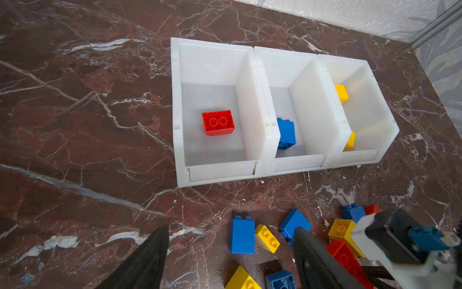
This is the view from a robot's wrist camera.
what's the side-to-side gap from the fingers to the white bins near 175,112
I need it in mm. left by 62 millimetres
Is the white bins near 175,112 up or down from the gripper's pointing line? up
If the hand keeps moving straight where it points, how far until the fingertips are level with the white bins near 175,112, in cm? 11.8 centimetres
